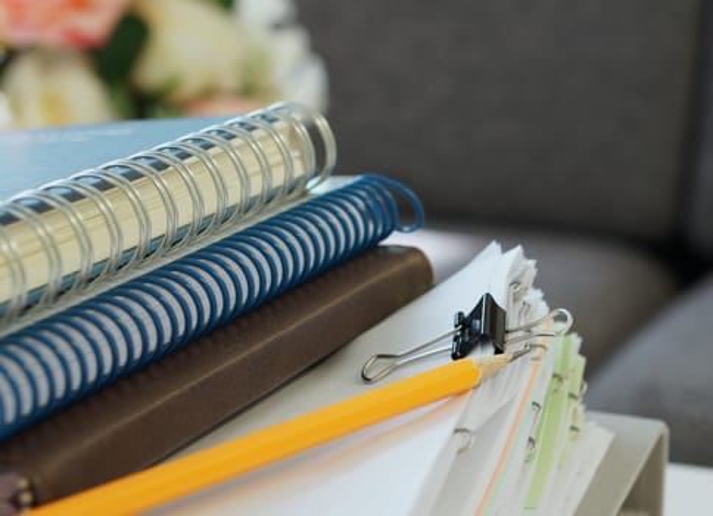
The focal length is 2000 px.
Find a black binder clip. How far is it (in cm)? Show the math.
Pixel: (469, 338)
Edges: (361, 369), (567, 311)
Apparent size = √((567 - 361)² + (369 - 311)²) = 214 px
True size ≈ 6.8 cm
Depth = focal length · true size / apparent size = 2000 · 6.8 / 214 = 63.6 cm
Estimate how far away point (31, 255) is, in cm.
57.4
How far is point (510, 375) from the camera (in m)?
0.632
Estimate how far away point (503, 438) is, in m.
0.622
